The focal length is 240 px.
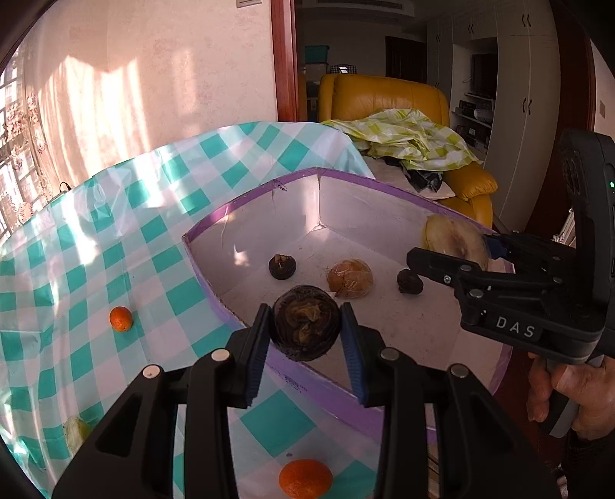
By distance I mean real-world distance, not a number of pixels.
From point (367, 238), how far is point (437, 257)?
9.57 inches

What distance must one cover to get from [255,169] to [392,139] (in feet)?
2.560

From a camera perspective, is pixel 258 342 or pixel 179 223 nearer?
pixel 258 342

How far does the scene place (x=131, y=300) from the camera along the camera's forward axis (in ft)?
1.000

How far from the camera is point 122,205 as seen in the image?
0.418m

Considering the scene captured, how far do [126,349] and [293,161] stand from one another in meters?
0.422

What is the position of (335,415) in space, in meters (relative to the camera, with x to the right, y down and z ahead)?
(0.026, 0.148, 0.178)

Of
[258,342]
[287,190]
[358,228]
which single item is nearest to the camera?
[258,342]

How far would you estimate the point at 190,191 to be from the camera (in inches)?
19.14

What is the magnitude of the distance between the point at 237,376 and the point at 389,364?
0.166 feet

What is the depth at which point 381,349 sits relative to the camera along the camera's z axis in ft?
0.251

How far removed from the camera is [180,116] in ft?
2.303

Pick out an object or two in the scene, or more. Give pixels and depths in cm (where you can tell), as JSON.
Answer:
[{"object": "teal-checked tablecloth", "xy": [173, 269], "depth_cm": 35.9}, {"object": "wrapped tan fruit", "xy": [350, 283], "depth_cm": 29.4}, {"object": "dark round fruit", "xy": [306, 323], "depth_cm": 10.3}, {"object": "smaller dark fruit", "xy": [409, 281], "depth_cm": 29.4}, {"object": "pale green fruit", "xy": [75, 434]}]

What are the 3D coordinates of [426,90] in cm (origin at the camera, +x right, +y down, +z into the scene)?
(73.1, -98.6, 105.7)

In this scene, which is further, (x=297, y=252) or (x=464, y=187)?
(x=464, y=187)

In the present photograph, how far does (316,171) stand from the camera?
358 mm

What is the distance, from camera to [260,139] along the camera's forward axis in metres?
0.500

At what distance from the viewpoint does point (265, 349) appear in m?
0.096
